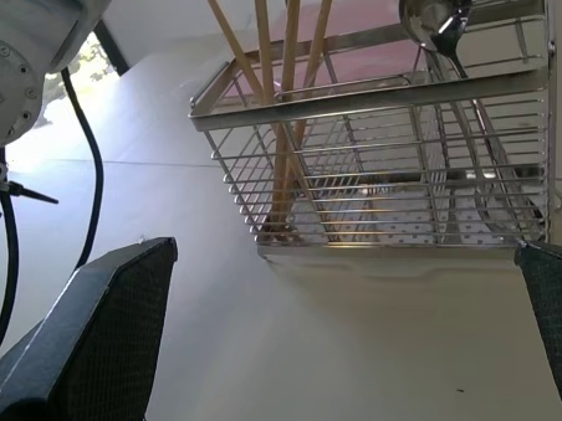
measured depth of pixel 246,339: 33.8 centimeters.
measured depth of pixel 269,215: 38.4 centimeters.
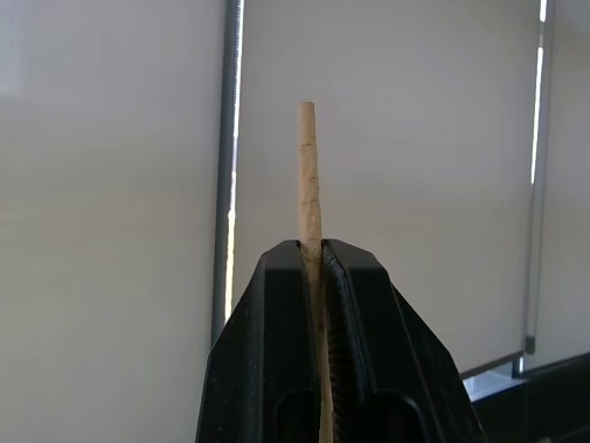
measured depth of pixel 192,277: 70.3 centimeters.
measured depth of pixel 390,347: 6.4 centimeters.
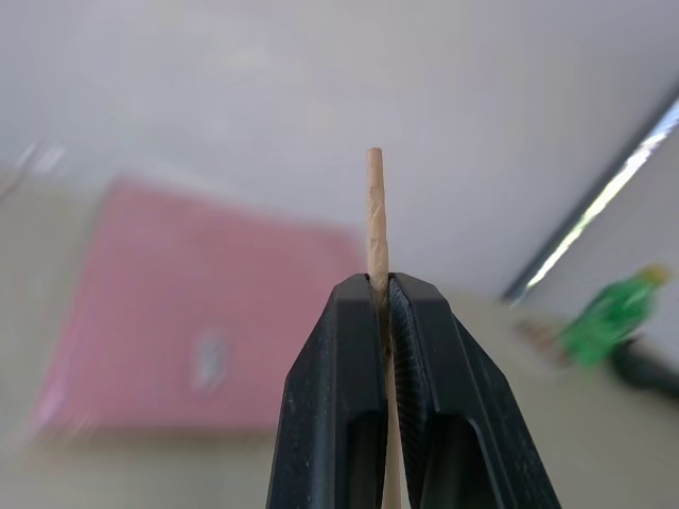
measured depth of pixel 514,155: 79.7 centimeters.
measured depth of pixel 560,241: 94.5 centimeters.
